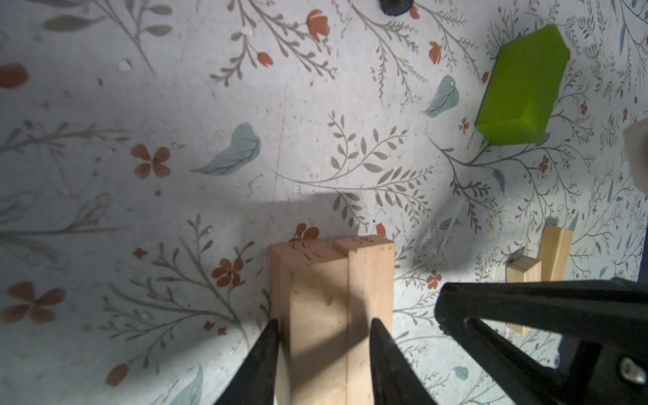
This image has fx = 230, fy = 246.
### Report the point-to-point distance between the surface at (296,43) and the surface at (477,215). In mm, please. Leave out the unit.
168

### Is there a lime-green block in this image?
Yes

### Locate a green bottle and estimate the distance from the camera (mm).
Can't see any green bottle

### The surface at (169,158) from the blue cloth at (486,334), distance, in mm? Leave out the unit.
No blue cloth in view

